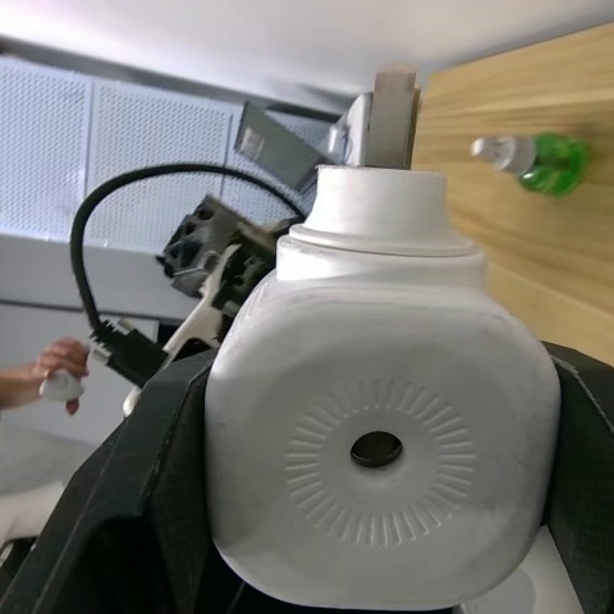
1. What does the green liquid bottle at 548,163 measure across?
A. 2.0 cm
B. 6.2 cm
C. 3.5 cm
C.
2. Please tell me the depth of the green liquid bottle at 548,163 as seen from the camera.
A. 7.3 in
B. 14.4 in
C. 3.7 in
B.
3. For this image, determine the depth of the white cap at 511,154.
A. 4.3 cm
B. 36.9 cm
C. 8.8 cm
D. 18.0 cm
B.
